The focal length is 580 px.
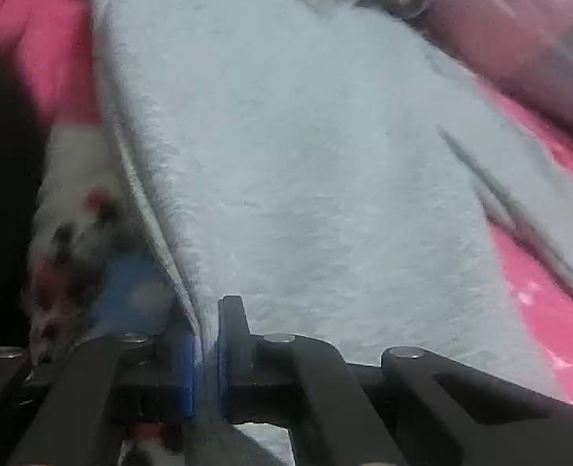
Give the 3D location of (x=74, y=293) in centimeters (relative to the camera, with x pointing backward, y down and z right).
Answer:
(-20.2, 2.3, -7.6)

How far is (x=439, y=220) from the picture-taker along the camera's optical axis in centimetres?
26.8

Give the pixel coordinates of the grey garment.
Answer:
(293, 134)

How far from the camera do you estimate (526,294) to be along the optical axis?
1.007 feet

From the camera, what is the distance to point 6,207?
21.1 cm

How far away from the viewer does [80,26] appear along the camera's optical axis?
28.8 centimetres

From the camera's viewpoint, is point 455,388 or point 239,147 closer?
point 455,388

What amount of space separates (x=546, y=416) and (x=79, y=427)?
0.06 meters

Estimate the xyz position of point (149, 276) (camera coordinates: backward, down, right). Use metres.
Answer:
(-0.189, 0.015, -0.045)

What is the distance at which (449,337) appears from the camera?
212 mm

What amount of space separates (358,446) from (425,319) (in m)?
0.15

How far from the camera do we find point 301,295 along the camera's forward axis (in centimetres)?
19.3

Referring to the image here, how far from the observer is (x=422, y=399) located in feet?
0.26

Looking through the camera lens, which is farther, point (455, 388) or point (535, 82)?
point (535, 82)

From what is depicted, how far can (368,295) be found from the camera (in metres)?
0.21

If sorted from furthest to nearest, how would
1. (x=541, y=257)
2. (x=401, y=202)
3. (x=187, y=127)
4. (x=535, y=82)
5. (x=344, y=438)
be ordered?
(x=535, y=82) → (x=541, y=257) → (x=401, y=202) → (x=187, y=127) → (x=344, y=438)

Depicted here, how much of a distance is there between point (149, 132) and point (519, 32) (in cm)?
55.3

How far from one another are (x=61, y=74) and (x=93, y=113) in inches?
1.35
